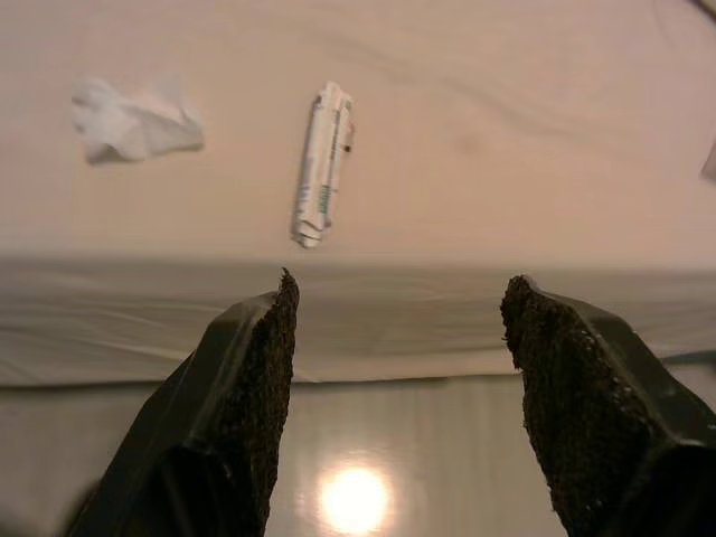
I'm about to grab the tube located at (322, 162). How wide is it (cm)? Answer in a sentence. Side to side, the width of the tube located at (322, 162) is about 3 cm.
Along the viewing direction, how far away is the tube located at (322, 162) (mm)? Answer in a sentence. From the viewpoint of this photo, the tube located at (322, 162) is 358 mm away.
